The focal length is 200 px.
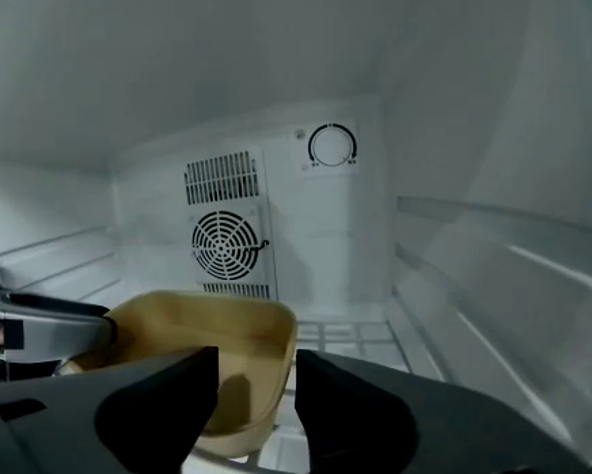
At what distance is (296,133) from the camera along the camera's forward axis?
194 millimetres

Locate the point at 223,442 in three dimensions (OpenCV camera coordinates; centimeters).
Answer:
(-2.8, 9.2, 6.3)

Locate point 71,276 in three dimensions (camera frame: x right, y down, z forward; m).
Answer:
(-0.262, 0.043, 0.151)

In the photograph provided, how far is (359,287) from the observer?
0.717 ft

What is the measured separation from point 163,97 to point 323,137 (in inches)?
5.80

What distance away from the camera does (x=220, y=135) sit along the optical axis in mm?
200

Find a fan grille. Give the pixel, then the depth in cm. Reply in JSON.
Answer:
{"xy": [227, 242], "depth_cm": 21.0}

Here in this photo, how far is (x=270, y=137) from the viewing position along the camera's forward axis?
19.7 centimetres

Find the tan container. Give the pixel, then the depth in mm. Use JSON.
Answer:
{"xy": [226, 345], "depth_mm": 135}

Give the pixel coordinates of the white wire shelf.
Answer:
(360, 337)

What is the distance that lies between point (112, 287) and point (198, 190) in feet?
0.63

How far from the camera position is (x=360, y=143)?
18.9 cm

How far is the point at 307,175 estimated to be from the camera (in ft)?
0.66

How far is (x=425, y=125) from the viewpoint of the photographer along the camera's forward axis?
0.12 meters

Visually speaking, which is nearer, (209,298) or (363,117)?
(209,298)

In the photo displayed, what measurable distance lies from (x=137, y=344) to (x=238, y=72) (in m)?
0.23

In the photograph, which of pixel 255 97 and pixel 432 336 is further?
pixel 255 97

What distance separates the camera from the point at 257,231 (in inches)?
8.31

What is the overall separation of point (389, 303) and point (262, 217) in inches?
6.09

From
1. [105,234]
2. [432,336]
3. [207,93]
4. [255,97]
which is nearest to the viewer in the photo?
[432,336]

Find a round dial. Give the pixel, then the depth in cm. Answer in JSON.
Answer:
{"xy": [333, 147], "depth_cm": 19.4}
